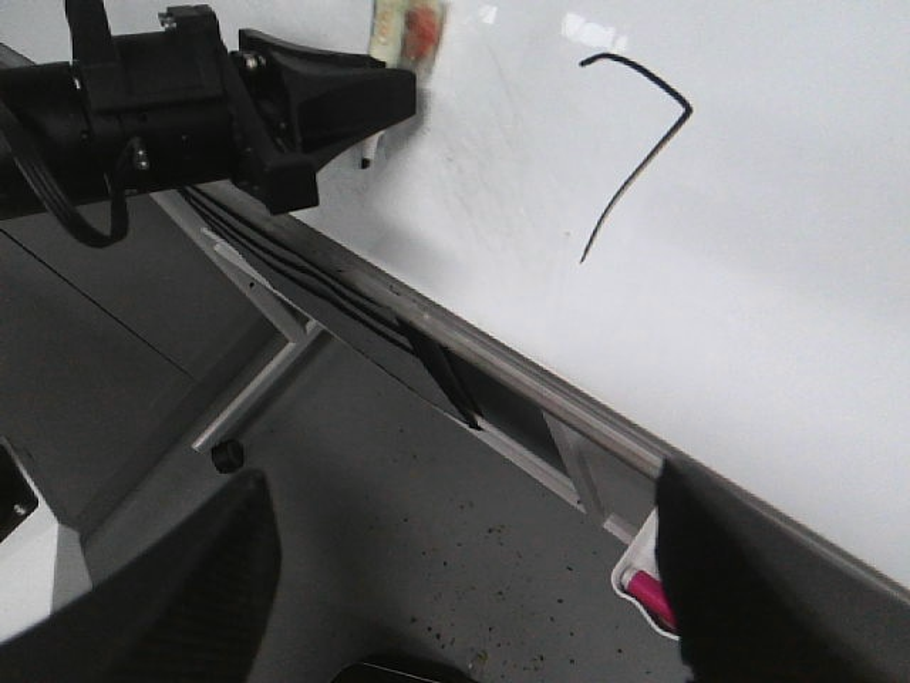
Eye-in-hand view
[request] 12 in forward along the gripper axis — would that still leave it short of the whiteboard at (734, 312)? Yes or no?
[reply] No
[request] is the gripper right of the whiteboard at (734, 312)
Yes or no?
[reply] No
